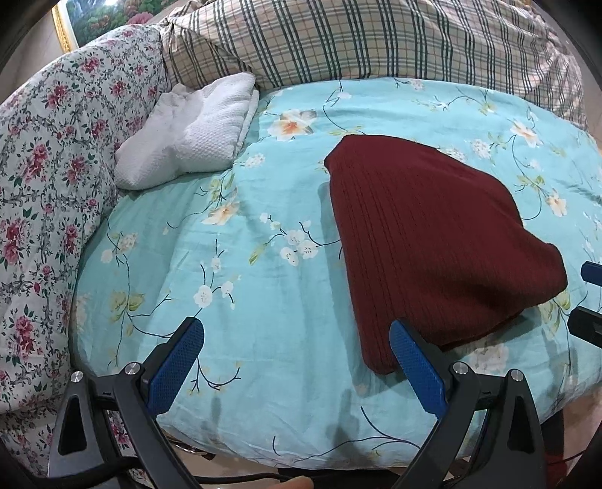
The nearer to the camera, of point (161,384) and point (249,170), is point (161,384).
Between point (435,261) and point (126,251), the one closer to the camera is point (435,261).
From the viewpoint of this photo, point (373,150) is 9.2 inches away.
Comparing how far point (269,251) and point (428,127) are from the camera, the farther is point (428,127).
